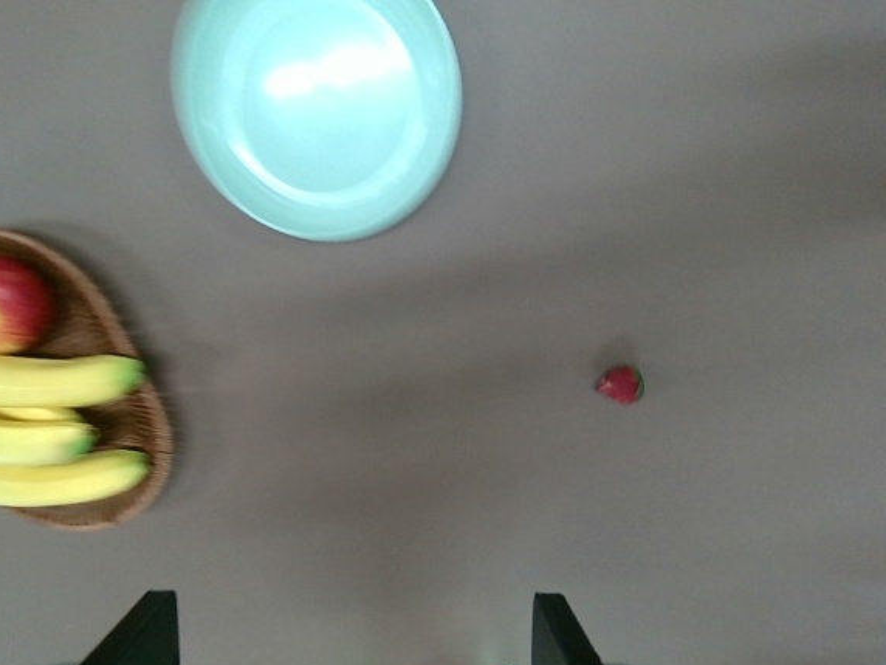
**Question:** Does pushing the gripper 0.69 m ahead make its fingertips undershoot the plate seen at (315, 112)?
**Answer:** No.

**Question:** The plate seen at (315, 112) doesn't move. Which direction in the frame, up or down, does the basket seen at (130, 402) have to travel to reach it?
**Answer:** Up.

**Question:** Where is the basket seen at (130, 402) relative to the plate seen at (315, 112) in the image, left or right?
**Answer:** Left.

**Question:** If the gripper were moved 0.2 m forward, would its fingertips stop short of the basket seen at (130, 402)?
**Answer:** Yes.

